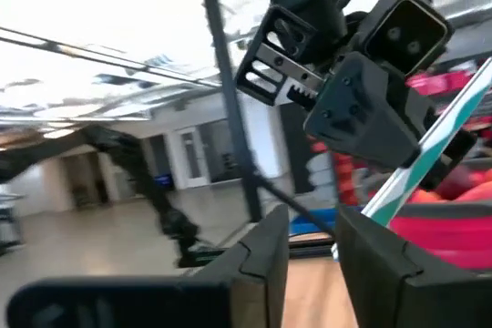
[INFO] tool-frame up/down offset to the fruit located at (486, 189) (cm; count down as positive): 6.3
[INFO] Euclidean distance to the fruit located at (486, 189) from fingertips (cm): 24.9
